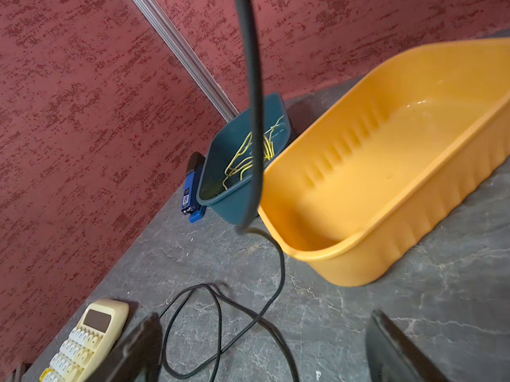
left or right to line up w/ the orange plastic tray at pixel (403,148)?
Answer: right
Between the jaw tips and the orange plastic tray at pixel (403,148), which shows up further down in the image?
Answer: the jaw tips
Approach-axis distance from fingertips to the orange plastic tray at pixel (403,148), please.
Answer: about 216 millimeters
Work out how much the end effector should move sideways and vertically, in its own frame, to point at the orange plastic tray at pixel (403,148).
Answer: right 161 millimeters, then down 23 millimeters
